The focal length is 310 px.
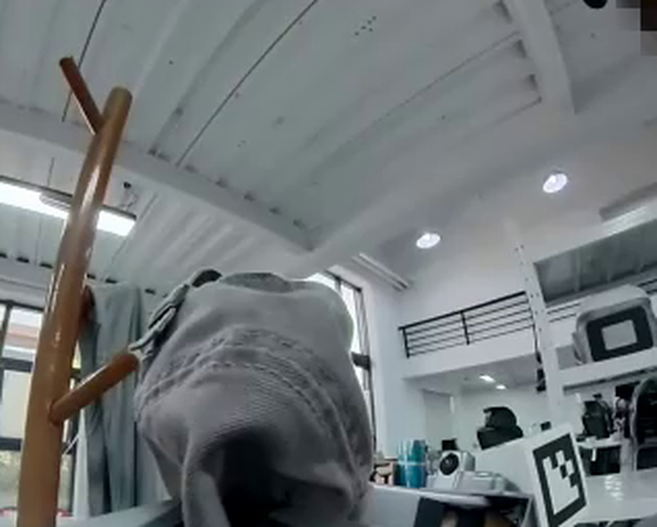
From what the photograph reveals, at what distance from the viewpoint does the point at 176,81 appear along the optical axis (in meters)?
1.41

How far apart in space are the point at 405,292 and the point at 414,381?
2.42 metres

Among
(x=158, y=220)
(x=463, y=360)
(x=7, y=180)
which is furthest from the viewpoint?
(x=463, y=360)

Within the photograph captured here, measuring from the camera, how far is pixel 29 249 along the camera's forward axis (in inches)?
82.03

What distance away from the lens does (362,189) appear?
2.41 metres

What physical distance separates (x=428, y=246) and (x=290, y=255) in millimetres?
6452

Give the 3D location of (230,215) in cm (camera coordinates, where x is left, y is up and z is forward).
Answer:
(64.4, 34.2, 209.3)

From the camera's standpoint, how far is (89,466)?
0.18 m

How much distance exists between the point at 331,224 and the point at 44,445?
2569 millimetres

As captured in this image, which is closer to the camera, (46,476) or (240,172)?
(46,476)

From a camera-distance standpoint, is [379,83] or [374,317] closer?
[379,83]

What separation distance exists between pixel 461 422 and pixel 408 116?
9.49m

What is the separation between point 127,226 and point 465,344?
7.96 meters

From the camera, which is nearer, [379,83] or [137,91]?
[137,91]

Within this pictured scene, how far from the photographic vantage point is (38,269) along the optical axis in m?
2.28

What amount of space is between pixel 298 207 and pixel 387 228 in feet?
2.19

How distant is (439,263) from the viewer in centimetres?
859.1

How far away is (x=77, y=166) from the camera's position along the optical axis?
1604mm

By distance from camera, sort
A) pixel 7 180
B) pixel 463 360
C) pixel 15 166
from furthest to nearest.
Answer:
pixel 463 360 → pixel 15 166 → pixel 7 180

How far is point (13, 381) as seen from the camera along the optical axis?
1864 millimetres

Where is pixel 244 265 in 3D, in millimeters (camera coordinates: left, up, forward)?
(818, -3, 3090)

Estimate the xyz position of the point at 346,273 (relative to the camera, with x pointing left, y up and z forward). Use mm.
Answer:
(-409, -232, 7544)

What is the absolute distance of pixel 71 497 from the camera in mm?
1776
